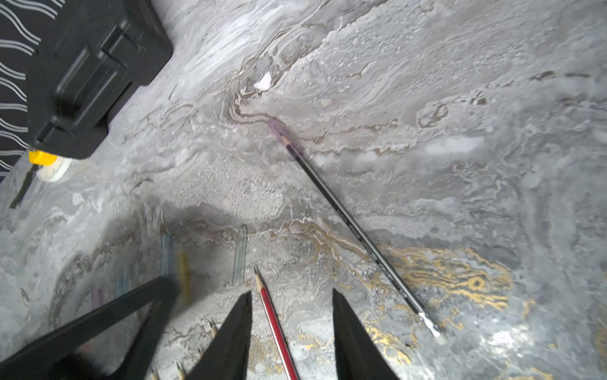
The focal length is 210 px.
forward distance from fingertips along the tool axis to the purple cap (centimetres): 14.7
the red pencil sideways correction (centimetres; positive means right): -1.3
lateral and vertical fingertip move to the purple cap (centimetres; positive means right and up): -1.8, +4.3
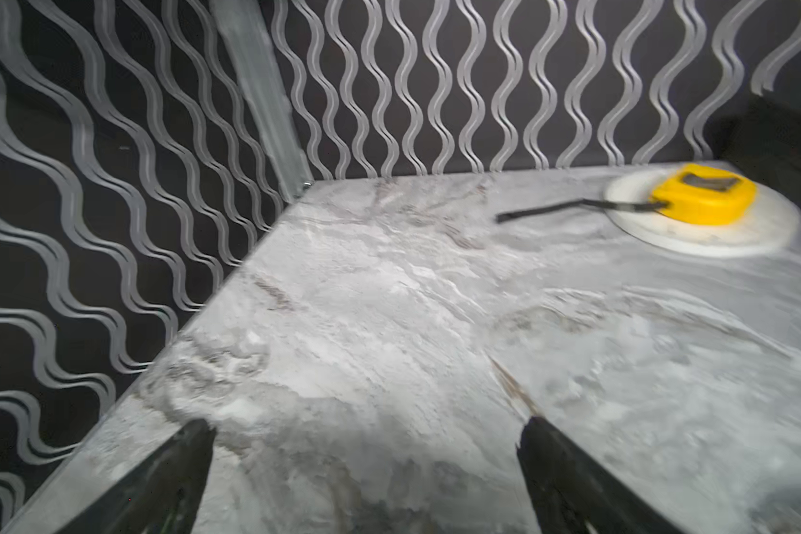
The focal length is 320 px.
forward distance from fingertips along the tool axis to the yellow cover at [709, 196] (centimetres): 18.0
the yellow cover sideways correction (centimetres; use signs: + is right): +26.5
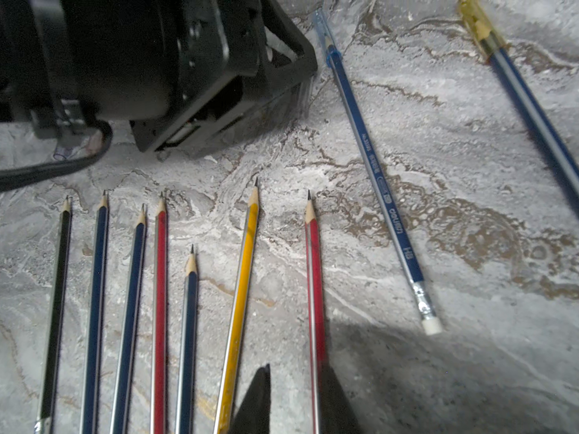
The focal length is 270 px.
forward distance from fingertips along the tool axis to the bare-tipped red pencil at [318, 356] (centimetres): 2.4
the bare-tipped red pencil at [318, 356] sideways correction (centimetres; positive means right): +0.9
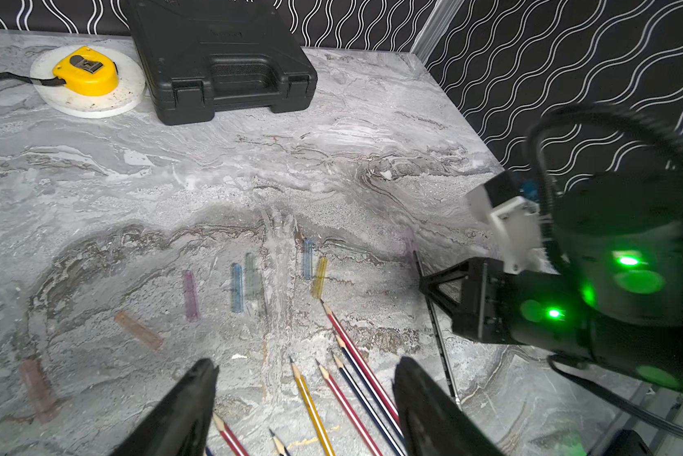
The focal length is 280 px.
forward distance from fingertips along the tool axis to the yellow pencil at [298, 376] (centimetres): 11.0
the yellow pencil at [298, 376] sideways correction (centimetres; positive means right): -0.8
